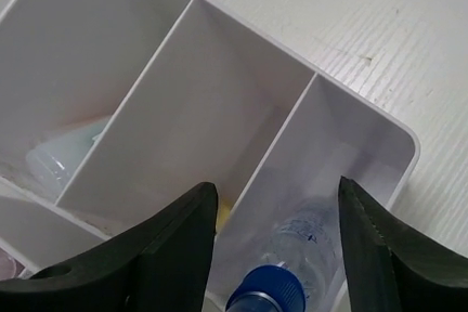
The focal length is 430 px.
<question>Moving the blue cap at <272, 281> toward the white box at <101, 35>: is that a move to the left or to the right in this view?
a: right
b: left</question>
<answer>b</answer>
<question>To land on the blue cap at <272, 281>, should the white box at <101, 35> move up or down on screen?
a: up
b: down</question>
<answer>b</answer>
